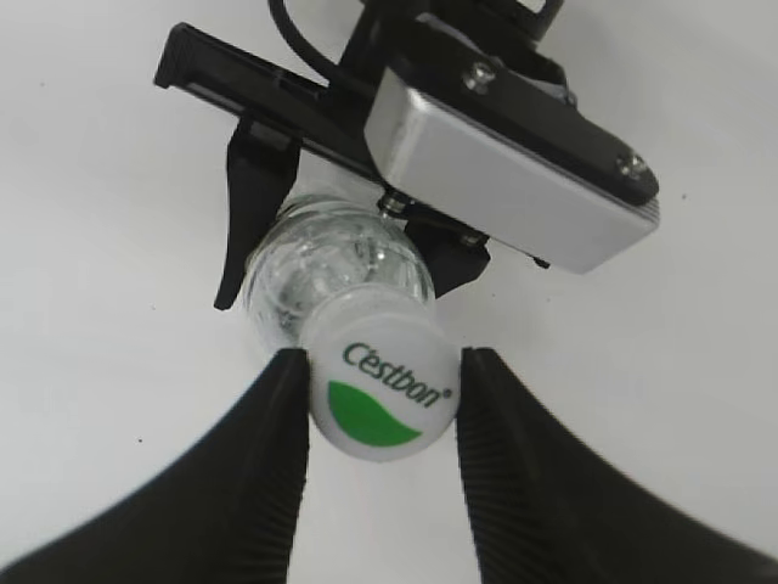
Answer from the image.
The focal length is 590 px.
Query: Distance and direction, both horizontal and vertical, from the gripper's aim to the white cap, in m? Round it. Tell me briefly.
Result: Correction is 0.00 meters left and 0.01 meters up.
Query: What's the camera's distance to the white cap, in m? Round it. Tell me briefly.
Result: Roughly 0.11 meters from the viewpoint.
